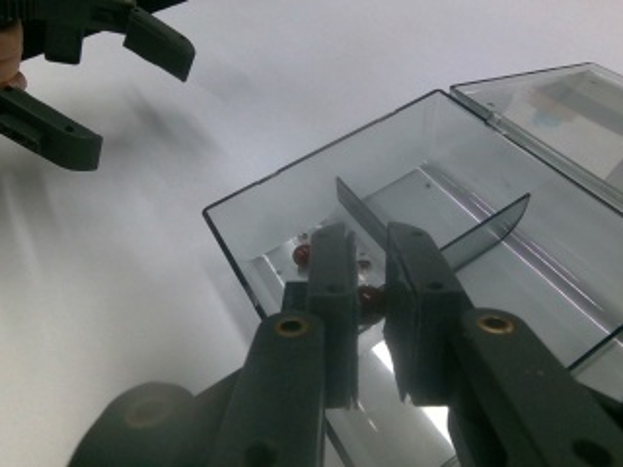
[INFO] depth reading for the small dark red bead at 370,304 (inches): 3.7
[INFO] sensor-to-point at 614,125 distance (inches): 8.7
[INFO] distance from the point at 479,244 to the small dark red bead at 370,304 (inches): 4.0
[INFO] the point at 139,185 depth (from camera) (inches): 10.0
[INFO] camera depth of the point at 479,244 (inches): 7.0
